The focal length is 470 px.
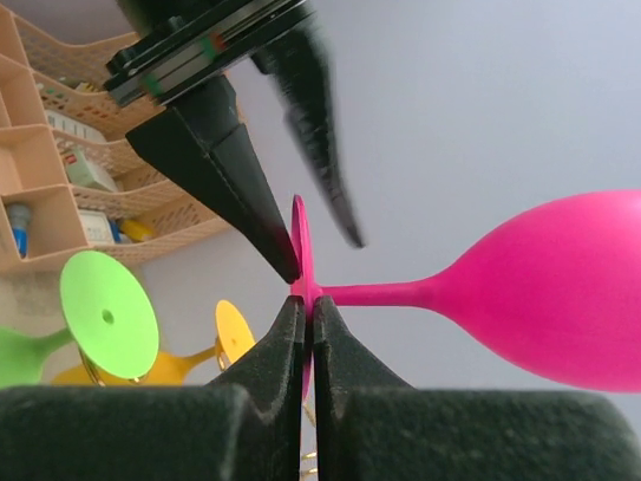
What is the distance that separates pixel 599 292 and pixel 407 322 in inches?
25.17

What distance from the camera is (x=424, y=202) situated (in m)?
0.775

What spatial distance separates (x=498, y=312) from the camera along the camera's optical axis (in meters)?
0.169

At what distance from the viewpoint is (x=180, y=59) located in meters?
0.155

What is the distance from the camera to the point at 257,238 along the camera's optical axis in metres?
0.177

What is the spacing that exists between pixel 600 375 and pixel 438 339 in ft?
2.061

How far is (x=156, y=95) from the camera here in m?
0.158

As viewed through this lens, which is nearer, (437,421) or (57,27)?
(437,421)

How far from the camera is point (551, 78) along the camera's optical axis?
0.747 m

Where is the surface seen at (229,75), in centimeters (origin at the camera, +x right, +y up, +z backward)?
(-16.2, 29.4, -82.8)

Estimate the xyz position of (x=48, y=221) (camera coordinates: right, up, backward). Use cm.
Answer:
(-34.2, 2.4, -57.4)

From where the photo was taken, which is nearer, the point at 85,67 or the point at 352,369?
the point at 352,369

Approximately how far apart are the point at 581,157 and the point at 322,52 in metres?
0.723

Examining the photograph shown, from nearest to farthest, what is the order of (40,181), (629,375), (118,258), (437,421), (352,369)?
(437,421) → (352,369) → (629,375) → (40,181) → (118,258)

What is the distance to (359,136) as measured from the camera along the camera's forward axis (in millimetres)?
793

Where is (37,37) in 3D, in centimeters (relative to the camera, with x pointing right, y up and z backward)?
(-39.7, 28.4, -64.3)

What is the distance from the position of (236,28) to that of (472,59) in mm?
711

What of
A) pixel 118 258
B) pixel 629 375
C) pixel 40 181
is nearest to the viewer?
pixel 629 375

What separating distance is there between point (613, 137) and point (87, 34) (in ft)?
2.867

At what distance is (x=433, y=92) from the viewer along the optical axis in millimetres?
775

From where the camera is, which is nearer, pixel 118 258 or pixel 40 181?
pixel 40 181

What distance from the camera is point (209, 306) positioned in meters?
0.826

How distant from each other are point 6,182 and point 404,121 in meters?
0.586
